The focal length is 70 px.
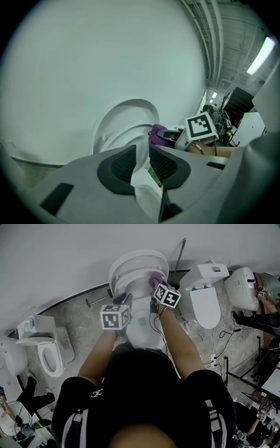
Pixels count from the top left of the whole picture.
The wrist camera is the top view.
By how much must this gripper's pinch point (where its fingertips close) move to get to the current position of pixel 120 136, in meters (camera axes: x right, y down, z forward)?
(-0.086, 0.037, 0.115)

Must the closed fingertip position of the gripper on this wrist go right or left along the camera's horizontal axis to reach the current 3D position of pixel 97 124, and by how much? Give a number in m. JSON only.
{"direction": "left", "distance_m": 0.150}

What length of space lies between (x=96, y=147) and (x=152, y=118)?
0.30 meters

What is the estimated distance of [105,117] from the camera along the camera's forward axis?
0.684ft

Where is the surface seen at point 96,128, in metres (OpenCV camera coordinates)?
(-0.144, 0.055, 0.185)

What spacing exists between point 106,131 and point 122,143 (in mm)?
79

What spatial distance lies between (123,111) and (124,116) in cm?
2.4

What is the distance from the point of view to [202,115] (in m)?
0.13

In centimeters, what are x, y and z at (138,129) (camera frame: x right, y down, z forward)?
(-1.3, 7.5, 26.8)

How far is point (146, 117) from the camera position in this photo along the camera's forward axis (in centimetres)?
35.1

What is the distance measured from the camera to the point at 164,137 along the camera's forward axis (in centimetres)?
20.8

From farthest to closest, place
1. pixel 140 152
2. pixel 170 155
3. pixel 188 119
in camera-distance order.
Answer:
1. pixel 140 152
2. pixel 188 119
3. pixel 170 155

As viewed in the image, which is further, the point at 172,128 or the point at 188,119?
the point at 172,128

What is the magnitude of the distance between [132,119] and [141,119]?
0.05 m

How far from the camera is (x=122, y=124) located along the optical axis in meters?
0.28

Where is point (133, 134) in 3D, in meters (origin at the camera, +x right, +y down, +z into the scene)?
(-0.033, 0.089, 0.250)

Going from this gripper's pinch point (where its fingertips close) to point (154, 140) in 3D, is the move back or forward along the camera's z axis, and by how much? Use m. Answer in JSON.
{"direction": "forward", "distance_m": 0.132}

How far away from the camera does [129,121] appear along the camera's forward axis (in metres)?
0.29

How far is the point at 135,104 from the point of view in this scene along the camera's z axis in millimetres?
280

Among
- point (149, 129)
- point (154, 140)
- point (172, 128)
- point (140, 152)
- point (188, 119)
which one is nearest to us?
point (188, 119)

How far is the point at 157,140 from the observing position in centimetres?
23.4

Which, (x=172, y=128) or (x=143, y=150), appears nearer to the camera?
(x=143, y=150)

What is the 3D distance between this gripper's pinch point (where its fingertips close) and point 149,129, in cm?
20.7

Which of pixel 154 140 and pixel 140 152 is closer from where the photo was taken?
pixel 154 140

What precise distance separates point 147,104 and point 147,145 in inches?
11.95

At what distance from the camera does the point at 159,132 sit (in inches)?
9.36

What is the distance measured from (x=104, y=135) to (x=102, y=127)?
1.35 inches
